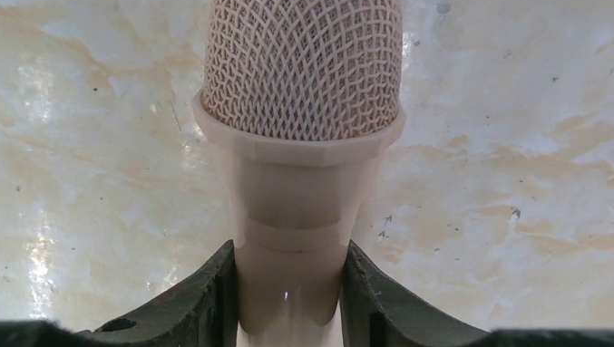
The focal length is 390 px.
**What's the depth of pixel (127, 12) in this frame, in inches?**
4.7in from the camera.

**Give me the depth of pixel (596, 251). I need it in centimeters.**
Looks like 16.2cm.

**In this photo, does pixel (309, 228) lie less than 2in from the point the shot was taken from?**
No

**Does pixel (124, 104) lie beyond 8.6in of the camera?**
No

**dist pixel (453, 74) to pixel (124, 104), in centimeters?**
Around 10.9cm, point to point.

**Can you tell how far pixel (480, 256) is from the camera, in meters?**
Maybe 0.162m.

